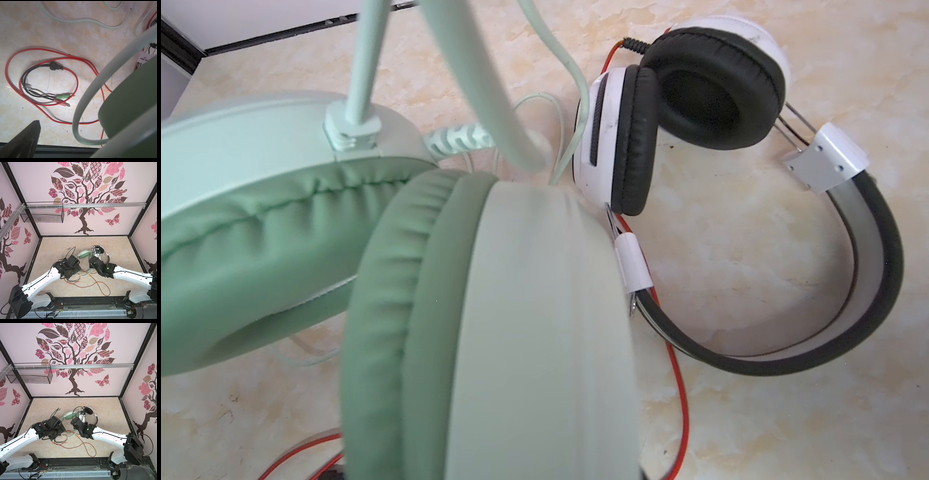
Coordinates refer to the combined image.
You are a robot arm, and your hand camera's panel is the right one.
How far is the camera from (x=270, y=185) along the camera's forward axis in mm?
82

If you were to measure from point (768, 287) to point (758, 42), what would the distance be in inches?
6.01

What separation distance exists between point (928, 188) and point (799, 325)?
13.4 cm

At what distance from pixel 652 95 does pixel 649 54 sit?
5.4 centimetres

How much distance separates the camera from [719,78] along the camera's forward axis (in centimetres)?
22.5

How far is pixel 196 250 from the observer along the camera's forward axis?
3.15 inches

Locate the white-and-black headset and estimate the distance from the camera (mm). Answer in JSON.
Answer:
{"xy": [713, 92], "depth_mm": 248}

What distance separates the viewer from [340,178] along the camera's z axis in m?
0.092

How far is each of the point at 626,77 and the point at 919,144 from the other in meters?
0.232

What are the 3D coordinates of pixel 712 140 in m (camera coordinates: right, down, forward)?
(0.133, -0.076, 0.282)

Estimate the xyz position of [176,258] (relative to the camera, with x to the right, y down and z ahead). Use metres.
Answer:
(-0.089, 0.004, 0.079)

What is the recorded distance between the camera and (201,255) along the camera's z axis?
80 millimetres

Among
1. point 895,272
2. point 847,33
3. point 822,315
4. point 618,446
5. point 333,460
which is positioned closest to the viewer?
point 618,446

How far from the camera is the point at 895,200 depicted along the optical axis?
26.0cm

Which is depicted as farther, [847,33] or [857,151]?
[847,33]

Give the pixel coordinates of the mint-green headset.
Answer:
(499, 349)

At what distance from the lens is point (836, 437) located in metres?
0.223

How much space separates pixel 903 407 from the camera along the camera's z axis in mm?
222

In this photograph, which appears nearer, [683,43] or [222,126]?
[222,126]
